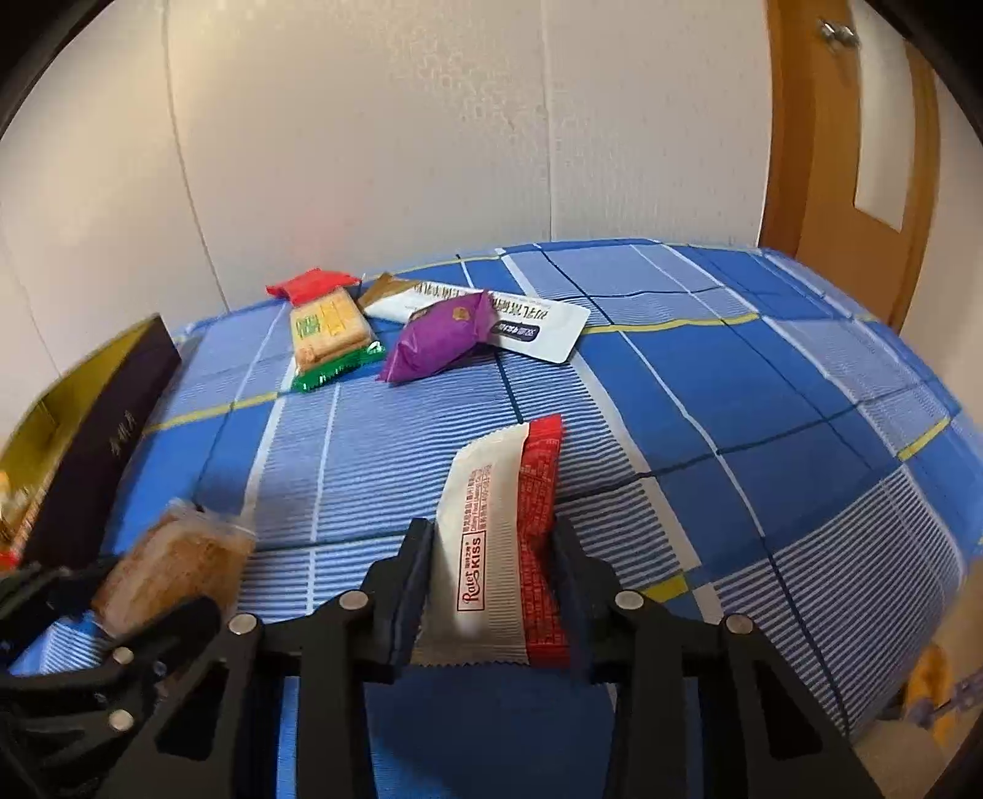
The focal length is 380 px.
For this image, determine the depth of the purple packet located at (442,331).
7.3 in
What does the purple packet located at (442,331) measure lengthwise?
2.7 in
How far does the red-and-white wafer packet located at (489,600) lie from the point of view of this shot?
3.9 in
